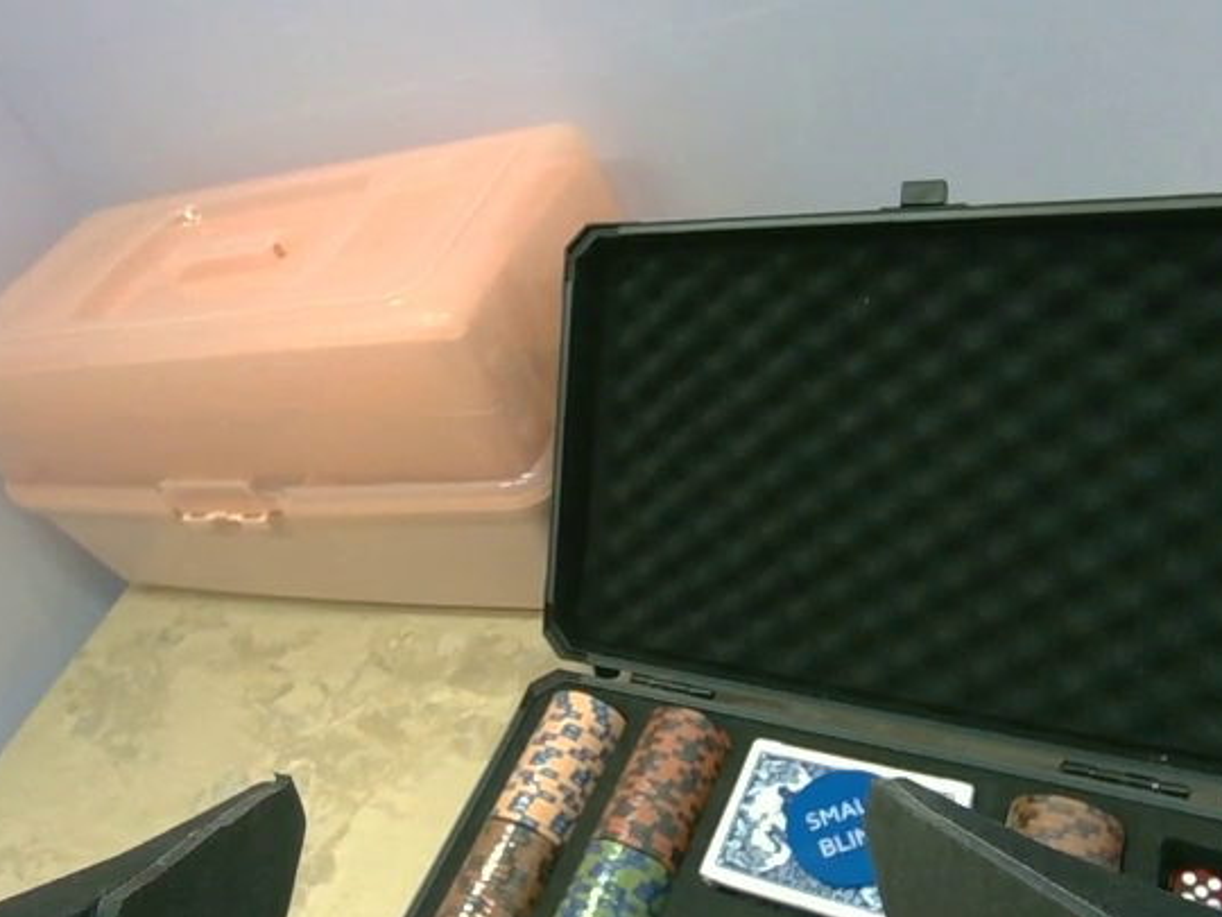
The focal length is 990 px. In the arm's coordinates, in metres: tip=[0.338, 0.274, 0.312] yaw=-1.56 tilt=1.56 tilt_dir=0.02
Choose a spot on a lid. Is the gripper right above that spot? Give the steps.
Lid: at (992, 451)
Spot straight below the gripper: below the image
Error right in the image ≈ 0.119 m
Error up in the image ≈ 0.235 m
Image right, in the arm's axes = (cos(yaw), sin(yaw)) = (cos(-1.56), sin(-1.56)) = (0.011, -1.000)
Image up, in the arm's axes = (-sin(yaw), cos(yaw)) = (1.000, 0.011)
Move = error right × image right + error up × image up = 0.119 × (0.011, -1.000) + 0.235 × (1.000, 0.011) = (0.236, -0.116) m
Target = tip + move = (0.338, 0.274) + (0.236, -0.116) = (0.574, 0.158) m
Distance to move = √(0.236² + (-0.116)²) = 0.263 m
Lined up (within 0.02 m)? 0.263 ≥ 0.02, so no
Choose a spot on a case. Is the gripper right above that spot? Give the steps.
Case: at (252, 386)
Spot straight below the gripper: below the image
Error right in the image ≈ -0.213 m
Error up in the image ≈ 0.350 m
Image right, in the arm's axes = (cos(yaw), sin(yaw)) = (cos(-1.56), sin(-1.56)) = (0.011, -1.000)
Image up, in the arm's axes = (-sin(yaw), cos(yaw)) = (1.000, 0.011)
Move = error right × image right + error up × image up = -0.213 × (0.011, -1.000) + 0.350 × (1.000, 0.011) = (0.348, 0.217) m
Target = tip + move = (0.338, 0.274) + (0.348, 0.217) = (0.686, 0.491) m
Distance to move = √(0.348² + 0.217²) = 0.410 m
Lined up (within 0.02 m)? 0.410 ≥ 0.02, so no
